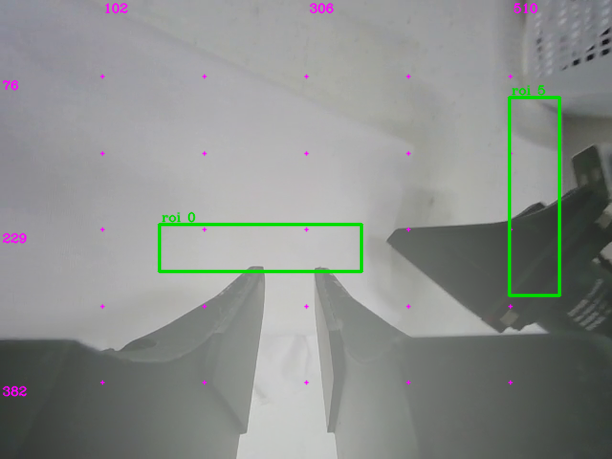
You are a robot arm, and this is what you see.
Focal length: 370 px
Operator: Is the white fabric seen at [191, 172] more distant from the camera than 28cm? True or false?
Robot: False.
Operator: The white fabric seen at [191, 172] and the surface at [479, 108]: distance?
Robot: Around 34.5cm.
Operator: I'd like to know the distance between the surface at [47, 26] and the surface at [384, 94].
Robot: Around 23.0cm.
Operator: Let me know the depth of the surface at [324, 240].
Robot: Around 26.2cm.
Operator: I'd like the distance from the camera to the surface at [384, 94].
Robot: Around 30.2cm.
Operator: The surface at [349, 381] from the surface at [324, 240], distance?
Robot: Around 21.7cm.
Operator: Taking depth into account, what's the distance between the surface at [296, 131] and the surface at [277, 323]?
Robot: Around 12.6cm.
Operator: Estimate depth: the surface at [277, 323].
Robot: Around 23.8cm.
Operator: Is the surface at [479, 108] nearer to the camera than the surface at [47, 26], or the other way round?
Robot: The surface at [47, 26].
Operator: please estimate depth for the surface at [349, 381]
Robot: Around 4.6cm.
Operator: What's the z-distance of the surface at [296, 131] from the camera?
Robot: Around 24.5cm.
